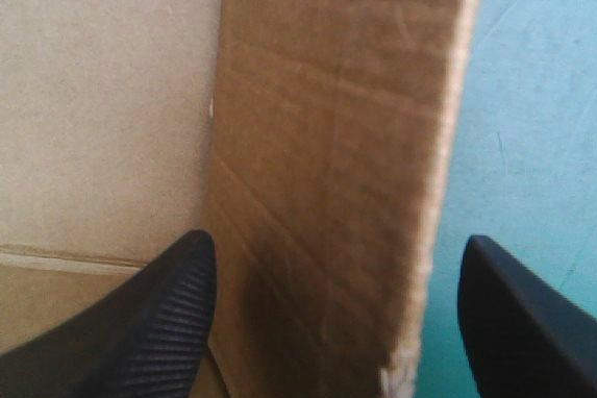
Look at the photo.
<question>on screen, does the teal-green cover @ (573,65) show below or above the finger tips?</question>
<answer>Above.</answer>
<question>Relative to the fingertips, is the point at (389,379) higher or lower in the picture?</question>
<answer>Lower.</answer>
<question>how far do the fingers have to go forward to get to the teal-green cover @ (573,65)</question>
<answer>6.5 centimetres.</answer>
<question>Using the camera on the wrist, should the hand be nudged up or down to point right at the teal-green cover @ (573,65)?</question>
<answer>Up.</answer>
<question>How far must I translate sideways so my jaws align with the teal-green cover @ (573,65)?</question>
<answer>Right by 7.8 centimetres.</answer>
